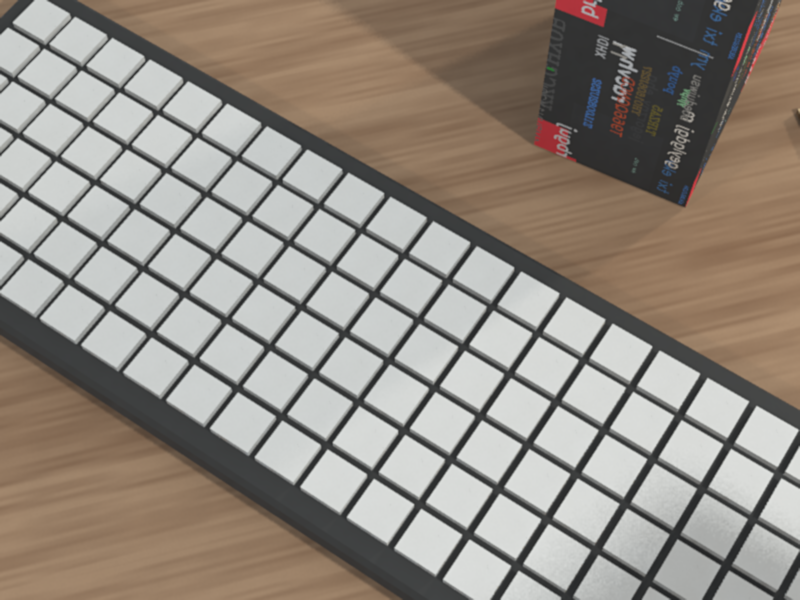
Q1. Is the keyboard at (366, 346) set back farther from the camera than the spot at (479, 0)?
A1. No.

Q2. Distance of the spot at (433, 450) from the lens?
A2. 0.47 meters.

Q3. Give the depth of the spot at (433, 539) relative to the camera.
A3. 0.46 meters.

